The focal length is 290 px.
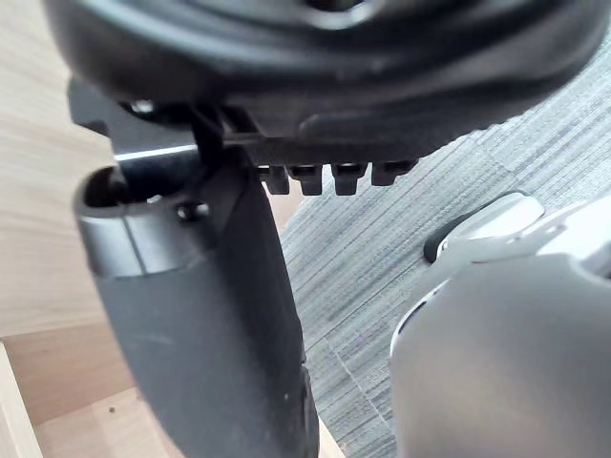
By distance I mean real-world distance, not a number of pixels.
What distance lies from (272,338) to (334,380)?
23.33 inches

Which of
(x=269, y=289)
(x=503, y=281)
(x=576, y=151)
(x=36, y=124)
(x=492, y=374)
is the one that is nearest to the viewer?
(x=269, y=289)

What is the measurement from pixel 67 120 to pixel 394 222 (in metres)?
0.501

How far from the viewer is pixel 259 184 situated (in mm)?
70

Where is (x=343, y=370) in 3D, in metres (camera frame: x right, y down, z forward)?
(0.064, 0.281, 0.585)

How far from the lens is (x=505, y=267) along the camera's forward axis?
142 mm

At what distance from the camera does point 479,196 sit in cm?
51.5

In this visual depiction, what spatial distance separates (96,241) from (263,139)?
3.9 cm

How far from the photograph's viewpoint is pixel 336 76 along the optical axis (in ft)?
0.145

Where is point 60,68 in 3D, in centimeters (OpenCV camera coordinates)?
(-17.6, -11.6, 19.7)

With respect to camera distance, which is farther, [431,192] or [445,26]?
[431,192]

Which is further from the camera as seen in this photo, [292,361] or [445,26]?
[292,361]

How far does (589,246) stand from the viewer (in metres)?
0.137

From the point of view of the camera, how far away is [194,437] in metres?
0.065

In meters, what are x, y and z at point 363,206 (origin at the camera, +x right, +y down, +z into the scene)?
(0.107, -0.054, 0.596)

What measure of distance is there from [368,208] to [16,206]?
0.509 metres

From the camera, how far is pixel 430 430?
102mm

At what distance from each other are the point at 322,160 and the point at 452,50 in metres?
0.041

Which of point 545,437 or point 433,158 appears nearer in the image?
point 545,437

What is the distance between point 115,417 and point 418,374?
75.6cm

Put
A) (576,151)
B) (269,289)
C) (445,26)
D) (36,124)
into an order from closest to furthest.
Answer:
(445,26) < (269,289) < (36,124) < (576,151)

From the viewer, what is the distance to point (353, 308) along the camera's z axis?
0.586m

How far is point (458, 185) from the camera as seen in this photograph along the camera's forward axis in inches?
20.84
